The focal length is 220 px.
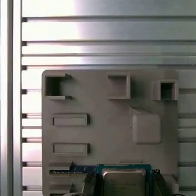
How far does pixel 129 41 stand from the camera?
36.3 cm

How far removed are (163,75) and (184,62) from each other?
43mm

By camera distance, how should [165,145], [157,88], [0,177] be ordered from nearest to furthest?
[157,88] < [165,145] < [0,177]

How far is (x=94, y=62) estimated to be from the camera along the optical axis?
36.8 cm

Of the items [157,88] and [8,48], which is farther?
[8,48]

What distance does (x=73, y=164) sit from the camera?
36.4cm

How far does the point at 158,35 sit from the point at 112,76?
10.6 centimetres

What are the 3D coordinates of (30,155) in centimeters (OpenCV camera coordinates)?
(-11.2, 9.5, 37.7)

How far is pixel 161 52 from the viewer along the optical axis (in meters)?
0.359

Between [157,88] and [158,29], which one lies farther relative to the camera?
[158,29]

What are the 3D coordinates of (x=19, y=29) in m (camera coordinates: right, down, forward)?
(-0.130, -0.115, 0.375)

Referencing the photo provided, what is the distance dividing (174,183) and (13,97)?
0.941ft

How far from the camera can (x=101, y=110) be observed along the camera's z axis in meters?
0.361

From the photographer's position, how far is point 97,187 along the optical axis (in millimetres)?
144

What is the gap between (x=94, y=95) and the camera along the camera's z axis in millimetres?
362

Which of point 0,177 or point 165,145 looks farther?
point 0,177

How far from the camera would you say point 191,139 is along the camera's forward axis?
1.172 ft

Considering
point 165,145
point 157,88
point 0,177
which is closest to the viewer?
point 157,88

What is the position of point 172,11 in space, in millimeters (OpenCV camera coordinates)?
(122, -143, 357)

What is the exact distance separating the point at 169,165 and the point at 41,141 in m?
0.213

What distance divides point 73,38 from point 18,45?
0.092 m

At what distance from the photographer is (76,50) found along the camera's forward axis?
37.0cm

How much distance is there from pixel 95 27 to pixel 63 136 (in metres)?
0.185
